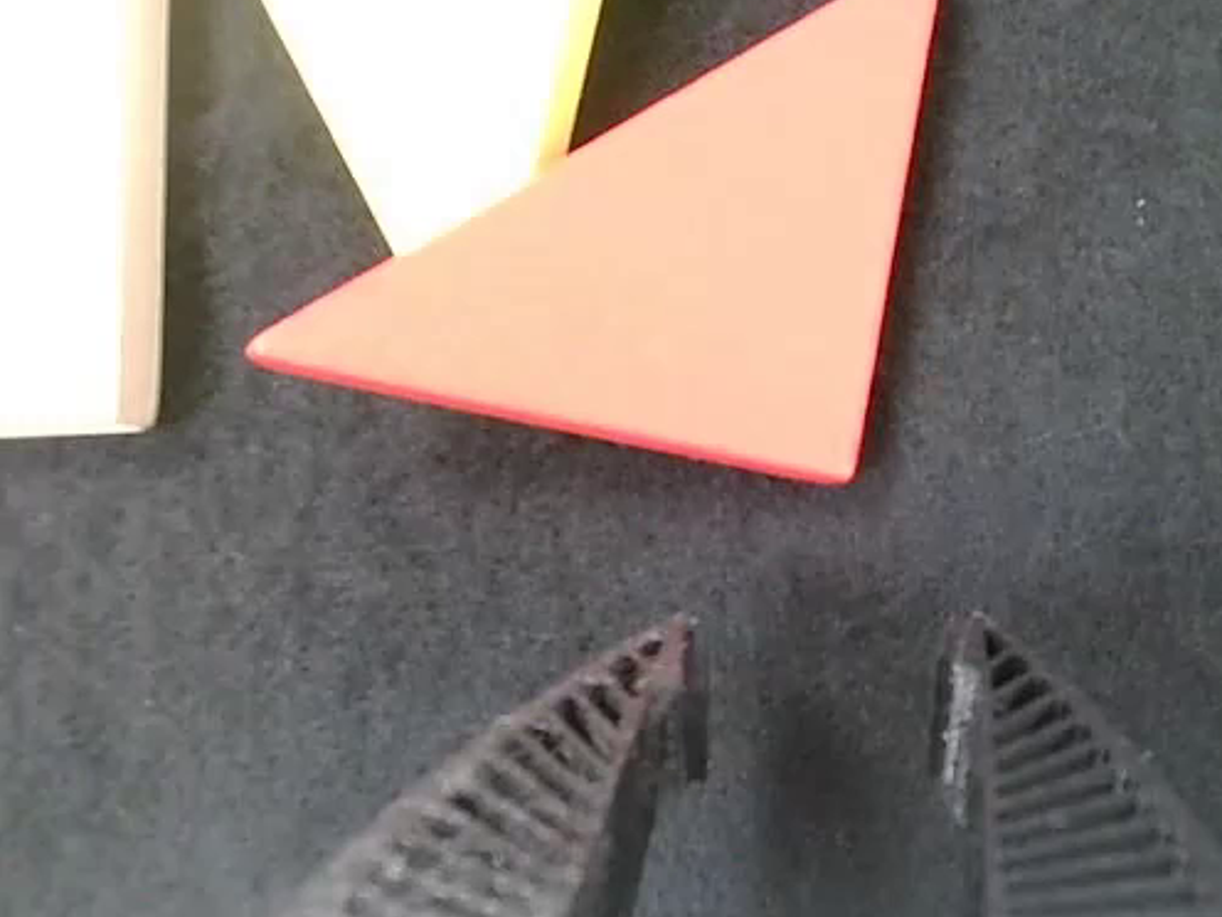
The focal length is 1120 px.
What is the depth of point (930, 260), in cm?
14.2
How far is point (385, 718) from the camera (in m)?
0.143
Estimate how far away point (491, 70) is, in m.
0.140
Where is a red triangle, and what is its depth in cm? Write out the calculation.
Location: (678, 289)
Opposite edges: (591, 144), (783, 474)
Size in the image = sqrt((783 - 591)^2 + (474 - 144)^2) = 382 px
Real size: about 4.5 cm
Depth = focal length * real size / size in the image = 1120 * 4.5 / 382 = 13.2 cm
